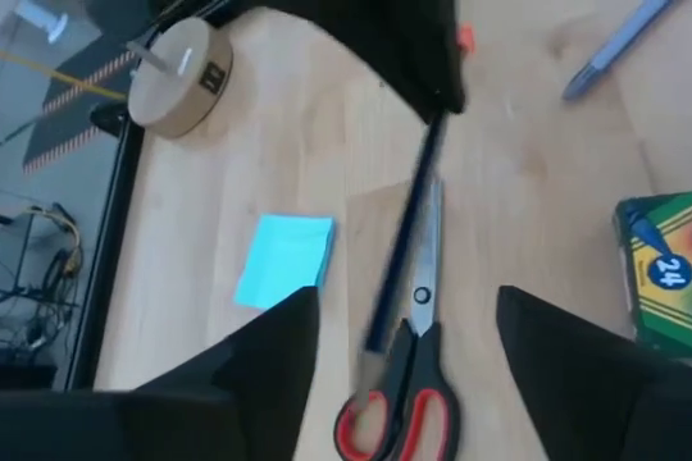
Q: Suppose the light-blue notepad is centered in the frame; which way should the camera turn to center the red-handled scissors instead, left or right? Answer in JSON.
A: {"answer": "right"}
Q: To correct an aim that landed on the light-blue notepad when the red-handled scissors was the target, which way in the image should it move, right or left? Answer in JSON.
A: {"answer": "right"}
